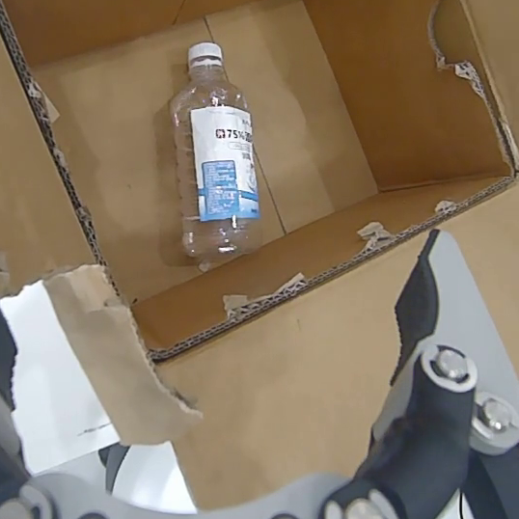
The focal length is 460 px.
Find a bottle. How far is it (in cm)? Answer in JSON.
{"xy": [212, 123], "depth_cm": 36.8}
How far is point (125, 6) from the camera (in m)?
0.346
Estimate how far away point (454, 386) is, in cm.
7.8
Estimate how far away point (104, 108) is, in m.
0.406
